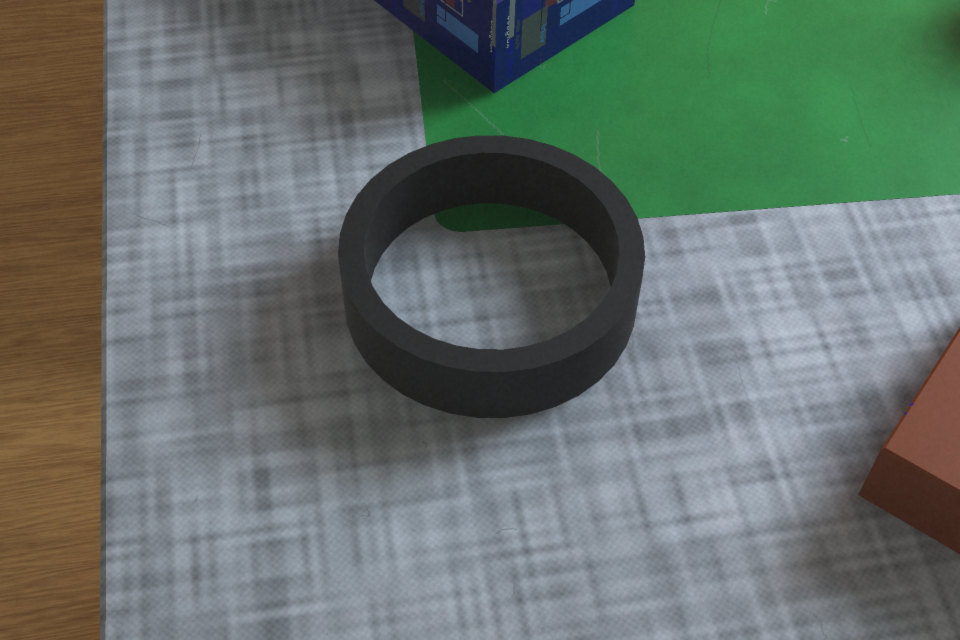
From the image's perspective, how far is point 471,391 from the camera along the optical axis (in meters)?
0.367

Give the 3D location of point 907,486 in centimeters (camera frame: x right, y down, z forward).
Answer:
(11.4, 4.5, 34.6)

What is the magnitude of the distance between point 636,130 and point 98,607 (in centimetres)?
105.1

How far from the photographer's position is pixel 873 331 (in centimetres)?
39.8

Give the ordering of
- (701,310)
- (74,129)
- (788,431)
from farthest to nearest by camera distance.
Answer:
(74,129) > (701,310) > (788,431)

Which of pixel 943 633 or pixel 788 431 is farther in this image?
pixel 788 431

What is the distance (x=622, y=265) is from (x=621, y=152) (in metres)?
0.073

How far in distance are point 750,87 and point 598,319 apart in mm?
139

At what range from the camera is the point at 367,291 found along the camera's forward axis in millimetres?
374

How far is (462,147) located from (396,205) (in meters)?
0.028

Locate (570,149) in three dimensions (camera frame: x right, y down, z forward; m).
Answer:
(0.031, -0.058, 0.442)

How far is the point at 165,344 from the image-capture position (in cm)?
39.2

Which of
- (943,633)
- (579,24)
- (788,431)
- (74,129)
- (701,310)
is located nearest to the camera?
(943,633)

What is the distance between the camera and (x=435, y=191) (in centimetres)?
41.6

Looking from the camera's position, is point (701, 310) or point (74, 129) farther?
point (74, 129)

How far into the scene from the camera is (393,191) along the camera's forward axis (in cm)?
40.0

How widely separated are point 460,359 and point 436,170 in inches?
2.98

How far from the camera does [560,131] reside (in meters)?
0.447

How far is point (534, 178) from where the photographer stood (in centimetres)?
41.3

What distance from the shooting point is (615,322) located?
36.9cm

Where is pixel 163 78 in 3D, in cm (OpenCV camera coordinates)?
(-11.3, -8.6, 46.1)

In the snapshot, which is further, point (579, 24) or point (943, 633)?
point (579, 24)

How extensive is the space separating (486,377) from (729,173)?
13.0 centimetres
